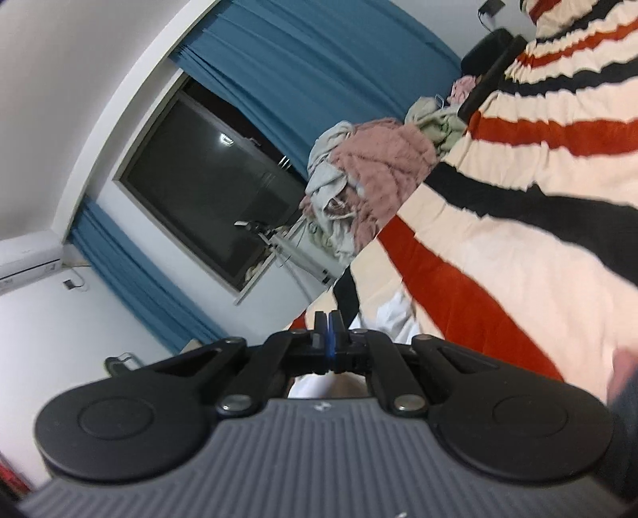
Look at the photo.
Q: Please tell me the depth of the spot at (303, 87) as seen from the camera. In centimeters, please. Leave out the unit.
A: 176.4
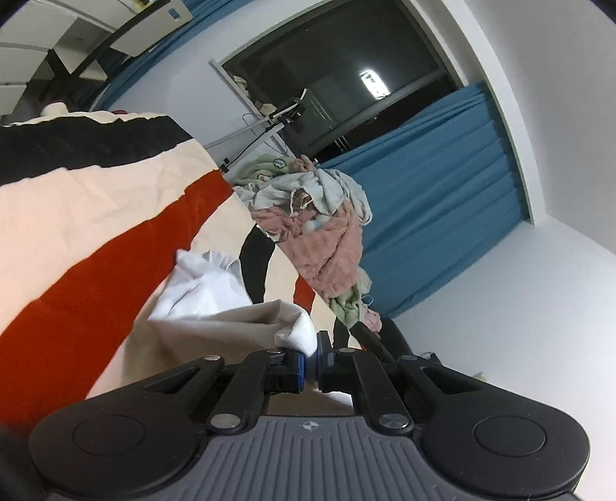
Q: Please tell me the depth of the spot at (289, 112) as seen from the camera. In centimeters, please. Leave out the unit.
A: 138.7
